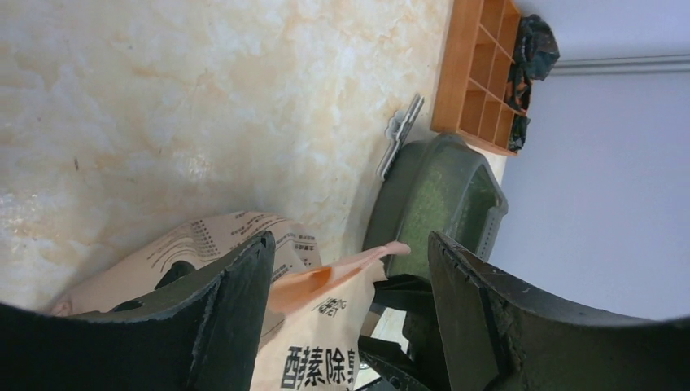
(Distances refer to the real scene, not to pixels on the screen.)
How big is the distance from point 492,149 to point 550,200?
11.85 inches

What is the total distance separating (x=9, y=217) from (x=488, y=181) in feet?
1.902

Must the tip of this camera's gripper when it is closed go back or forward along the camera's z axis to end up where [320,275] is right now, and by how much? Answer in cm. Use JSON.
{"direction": "forward", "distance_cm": 5.4}

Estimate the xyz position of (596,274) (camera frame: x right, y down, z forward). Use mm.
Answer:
(588, 188, 834)

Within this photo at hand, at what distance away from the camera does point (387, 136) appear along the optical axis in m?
0.508

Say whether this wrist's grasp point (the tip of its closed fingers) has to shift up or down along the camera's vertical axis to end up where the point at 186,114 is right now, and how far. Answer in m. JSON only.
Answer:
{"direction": "up", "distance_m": 0.087}

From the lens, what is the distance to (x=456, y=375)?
111mm

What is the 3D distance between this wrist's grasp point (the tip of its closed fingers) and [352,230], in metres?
0.342

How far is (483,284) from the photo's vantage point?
9.0 cm

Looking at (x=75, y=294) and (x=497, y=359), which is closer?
(x=497, y=359)

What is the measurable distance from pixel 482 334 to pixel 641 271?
0.940 metres

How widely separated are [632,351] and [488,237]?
0.702 meters

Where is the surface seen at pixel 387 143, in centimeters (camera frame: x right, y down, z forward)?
(5.4, -7.5, 51.3)

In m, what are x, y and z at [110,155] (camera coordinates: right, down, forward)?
(-0.178, -0.030, 0.257)

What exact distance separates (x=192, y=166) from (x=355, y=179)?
0.223m

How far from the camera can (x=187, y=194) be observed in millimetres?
307

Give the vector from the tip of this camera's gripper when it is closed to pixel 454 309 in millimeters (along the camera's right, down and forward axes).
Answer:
(33, 17, -37)

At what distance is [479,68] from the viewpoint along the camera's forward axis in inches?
24.73

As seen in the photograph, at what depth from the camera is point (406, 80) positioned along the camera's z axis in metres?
0.517

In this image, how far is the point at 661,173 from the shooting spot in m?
0.770

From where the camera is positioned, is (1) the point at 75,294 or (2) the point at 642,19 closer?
(1) the point at 75,294

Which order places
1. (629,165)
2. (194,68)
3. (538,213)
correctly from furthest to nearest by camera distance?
(538,213)
(629,165)
(194,68)

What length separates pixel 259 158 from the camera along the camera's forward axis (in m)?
0.354

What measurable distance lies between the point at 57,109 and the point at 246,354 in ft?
0.751

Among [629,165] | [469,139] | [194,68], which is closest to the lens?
[194,68]

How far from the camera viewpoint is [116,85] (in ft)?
0.827

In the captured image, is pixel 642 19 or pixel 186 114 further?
pixel 642 19
